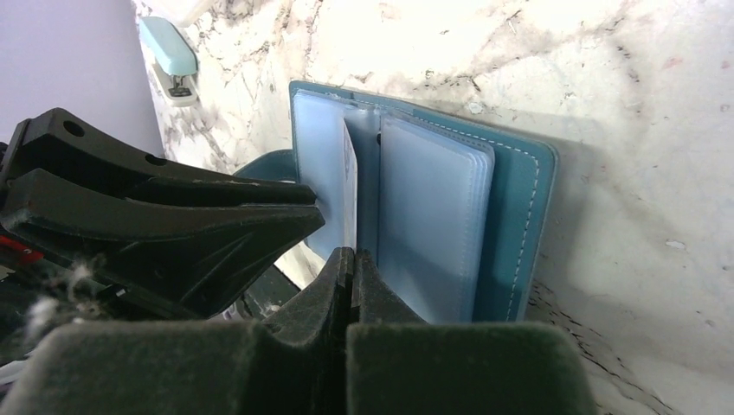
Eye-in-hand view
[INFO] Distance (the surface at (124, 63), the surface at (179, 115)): 221 mm.
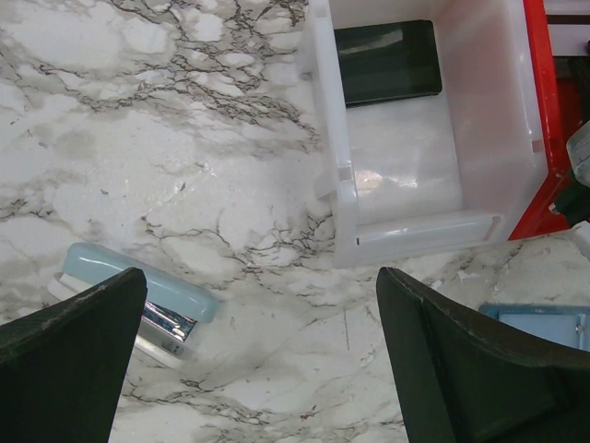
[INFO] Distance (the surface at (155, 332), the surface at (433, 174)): 226 mm.
